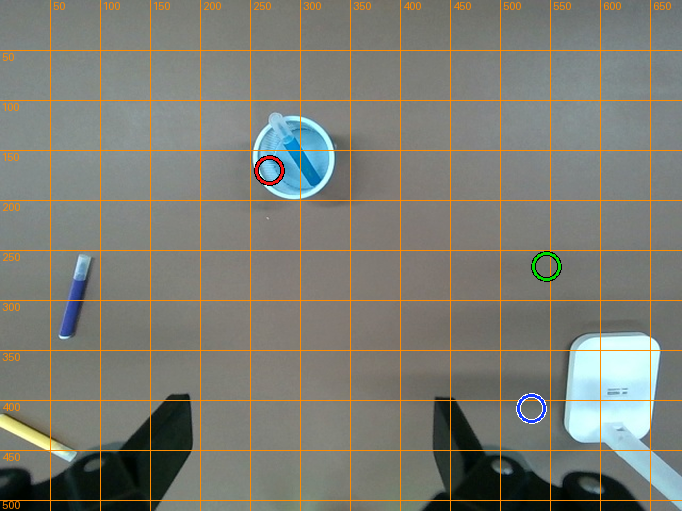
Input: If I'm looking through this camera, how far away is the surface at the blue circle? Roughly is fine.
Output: It's about 62 centimetres away.
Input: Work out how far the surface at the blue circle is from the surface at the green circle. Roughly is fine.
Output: About 22 centimetres apart.
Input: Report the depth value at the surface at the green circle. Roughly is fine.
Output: The surface at the green circle sits about 57 centimetres away.
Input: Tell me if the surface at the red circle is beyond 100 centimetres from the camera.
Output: No.
